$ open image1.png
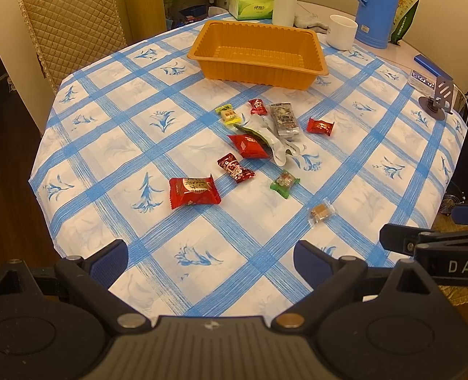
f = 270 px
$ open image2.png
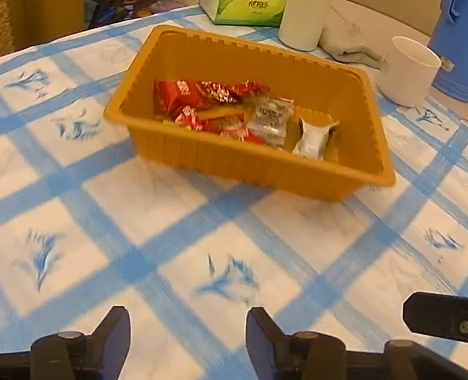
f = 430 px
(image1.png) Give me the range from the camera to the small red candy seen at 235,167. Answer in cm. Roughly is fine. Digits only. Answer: 39
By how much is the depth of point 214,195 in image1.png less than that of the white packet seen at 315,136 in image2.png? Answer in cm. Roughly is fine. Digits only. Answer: 12
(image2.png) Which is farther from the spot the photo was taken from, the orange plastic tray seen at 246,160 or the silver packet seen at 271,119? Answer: silver packet
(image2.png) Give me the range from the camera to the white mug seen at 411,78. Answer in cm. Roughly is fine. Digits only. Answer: 58
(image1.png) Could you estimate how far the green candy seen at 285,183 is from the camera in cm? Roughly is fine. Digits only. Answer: 38
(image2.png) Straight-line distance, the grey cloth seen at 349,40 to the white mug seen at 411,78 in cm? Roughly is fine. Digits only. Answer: 15
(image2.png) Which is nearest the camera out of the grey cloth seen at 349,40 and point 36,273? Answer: point 36,273
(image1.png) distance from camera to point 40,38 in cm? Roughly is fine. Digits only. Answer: 79
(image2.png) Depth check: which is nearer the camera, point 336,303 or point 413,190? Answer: point 336,303
